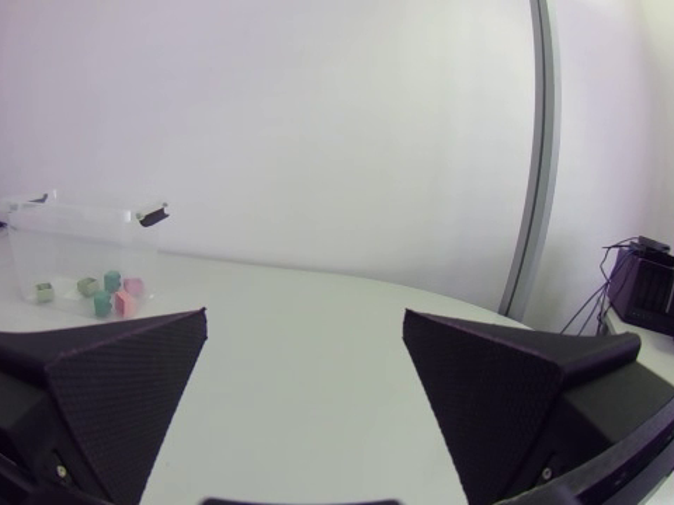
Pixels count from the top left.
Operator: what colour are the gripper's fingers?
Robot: The gripper's fingers are black.
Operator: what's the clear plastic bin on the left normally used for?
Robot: storing or carrying items
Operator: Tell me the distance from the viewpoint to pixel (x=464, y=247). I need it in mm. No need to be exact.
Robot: 872 mm.
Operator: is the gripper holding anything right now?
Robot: no, it's empty
